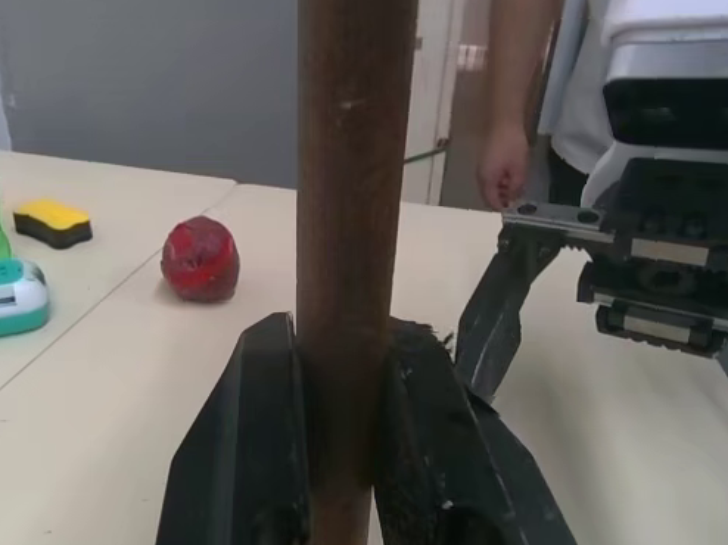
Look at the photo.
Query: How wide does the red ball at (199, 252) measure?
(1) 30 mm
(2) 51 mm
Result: (2) 51 mm
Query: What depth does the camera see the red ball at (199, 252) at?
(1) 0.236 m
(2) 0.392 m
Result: (2) 0.392 m
